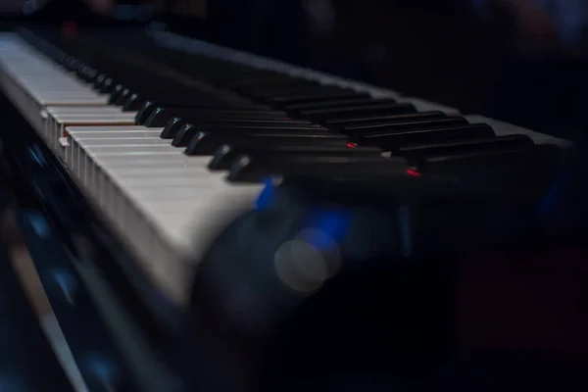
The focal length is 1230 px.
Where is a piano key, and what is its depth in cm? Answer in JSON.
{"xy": [313, 168], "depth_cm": 52.8}
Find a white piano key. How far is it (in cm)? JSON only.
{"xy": [80, 121], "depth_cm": 67.4}
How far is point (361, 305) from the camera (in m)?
0.449
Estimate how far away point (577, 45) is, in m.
0.607
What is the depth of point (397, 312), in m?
0.463
